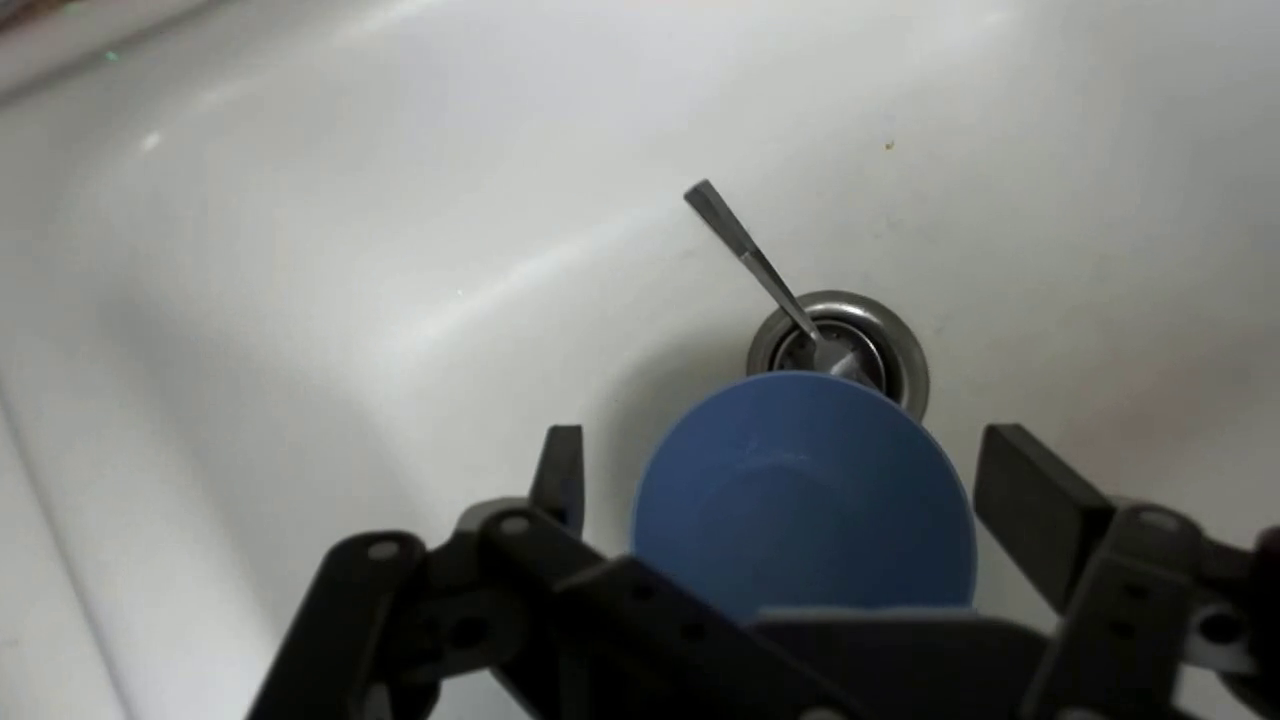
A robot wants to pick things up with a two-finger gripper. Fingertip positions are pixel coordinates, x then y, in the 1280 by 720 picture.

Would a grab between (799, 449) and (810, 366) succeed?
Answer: Yes

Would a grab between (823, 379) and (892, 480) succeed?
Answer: No

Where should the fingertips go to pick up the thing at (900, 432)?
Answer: [[771, 466], [775, 344]]

